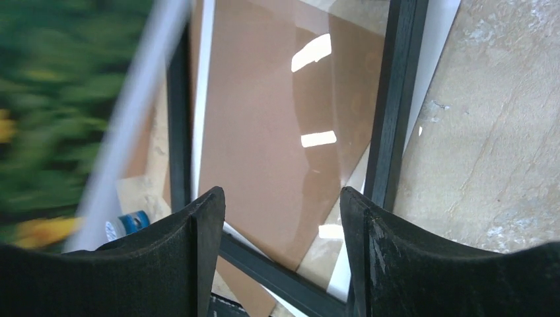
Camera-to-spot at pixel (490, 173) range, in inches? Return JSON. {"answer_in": 7.9}
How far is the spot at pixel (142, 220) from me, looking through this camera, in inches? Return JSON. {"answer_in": 24.3}
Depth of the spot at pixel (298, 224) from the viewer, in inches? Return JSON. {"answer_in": 12.9}
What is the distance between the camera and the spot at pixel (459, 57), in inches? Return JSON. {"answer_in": 7.9}
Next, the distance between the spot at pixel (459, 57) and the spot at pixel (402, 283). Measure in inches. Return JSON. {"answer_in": 7.5}
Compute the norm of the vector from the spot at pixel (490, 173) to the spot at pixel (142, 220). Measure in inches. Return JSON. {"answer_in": 24.7}
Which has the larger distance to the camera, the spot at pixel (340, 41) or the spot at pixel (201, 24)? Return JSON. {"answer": "spot at pixel (201, 24)"}
